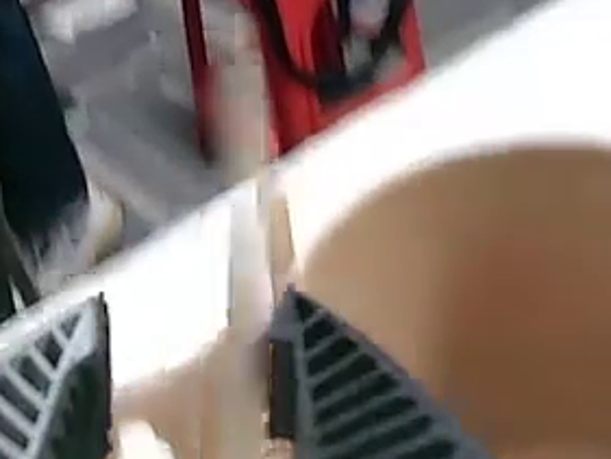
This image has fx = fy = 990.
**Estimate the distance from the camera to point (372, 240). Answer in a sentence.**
The distance between the lens and point (372, 240) is 0.179 m.

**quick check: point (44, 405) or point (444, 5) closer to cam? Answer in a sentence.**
Of point (44, 405) and point (444, 5), the shallower in depth is point (44, 405).

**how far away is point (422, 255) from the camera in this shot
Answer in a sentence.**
The z-distance from the camera to point (422, 255) is 0.185 m.

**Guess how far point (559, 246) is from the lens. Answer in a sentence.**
Measured from the camera, point (559, 246) is 0.181 m away.

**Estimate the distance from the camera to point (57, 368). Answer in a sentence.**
The image puts point (57, 368) at a depth of 0.108 m.

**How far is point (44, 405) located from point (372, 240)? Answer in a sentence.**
distance from point (44, 405) to point (372, 240) is roughly 0.087 m

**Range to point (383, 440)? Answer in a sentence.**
Point (383, 440) has a depth from the camera of 0.102 m.

